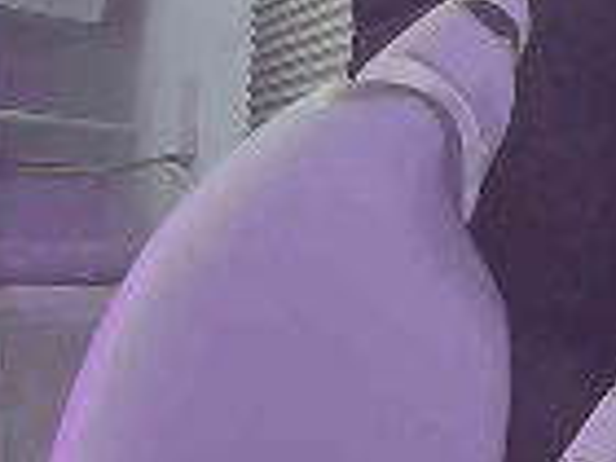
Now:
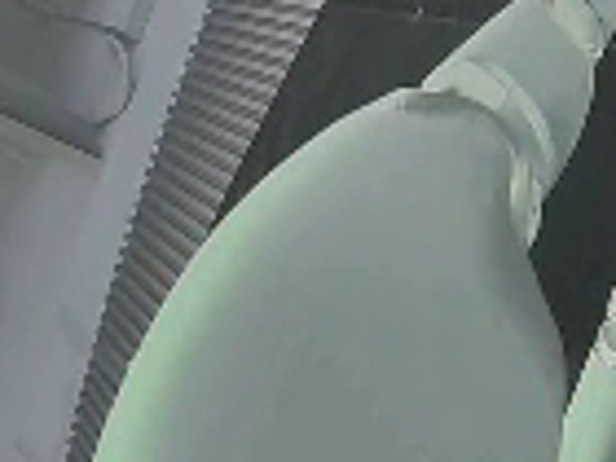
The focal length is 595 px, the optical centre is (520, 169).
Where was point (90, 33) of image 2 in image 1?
[148, 169]
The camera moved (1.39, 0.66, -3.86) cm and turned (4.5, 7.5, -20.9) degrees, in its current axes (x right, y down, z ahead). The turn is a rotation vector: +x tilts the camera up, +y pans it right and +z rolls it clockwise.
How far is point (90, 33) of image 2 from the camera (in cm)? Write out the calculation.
In image 1: (148, 169)
Lens distortion: too large to triangulate
Depth by eye: about 159.7 cm
